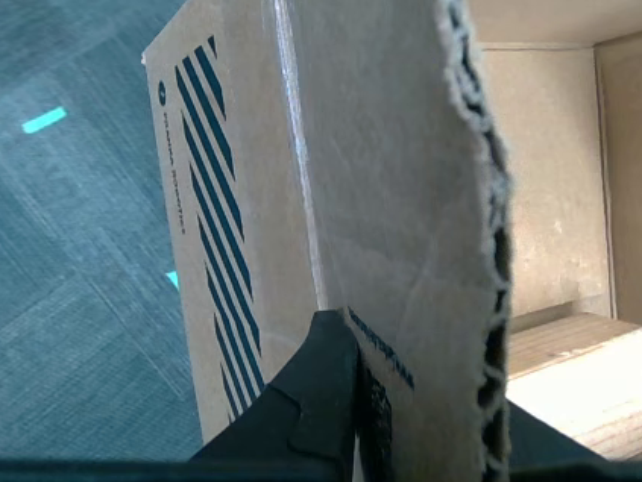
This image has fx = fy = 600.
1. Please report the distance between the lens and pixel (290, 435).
6.1 centimeters.
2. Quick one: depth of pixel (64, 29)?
40.4 centimeters.
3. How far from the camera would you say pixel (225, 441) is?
6.0 centimeters.
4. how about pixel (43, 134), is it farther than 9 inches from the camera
Yes.
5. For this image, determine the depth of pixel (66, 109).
40.3 centimeters.
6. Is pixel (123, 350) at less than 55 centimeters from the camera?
Yes.
